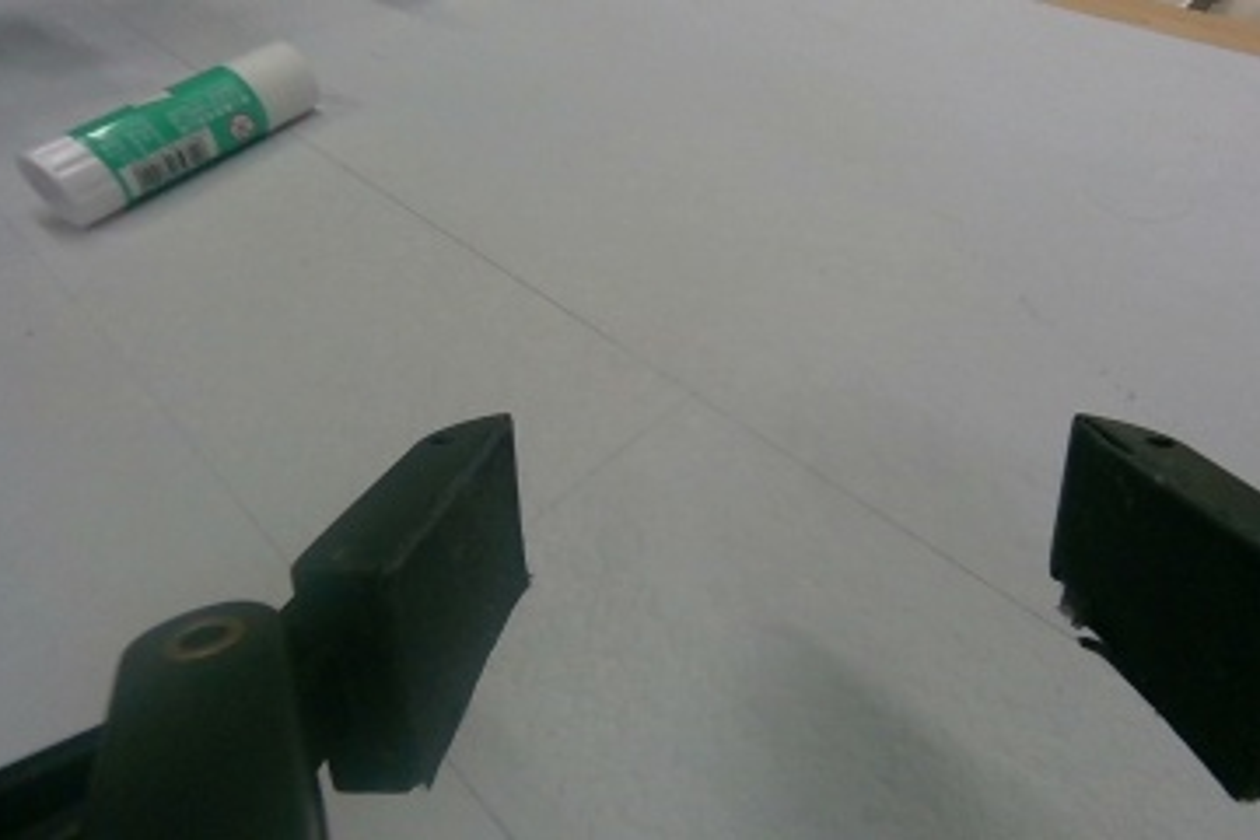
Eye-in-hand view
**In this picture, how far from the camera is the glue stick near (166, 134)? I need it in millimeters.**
It's roughly 248 mm from the lens.

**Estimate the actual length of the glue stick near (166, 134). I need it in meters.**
Approximately 0.098 m.

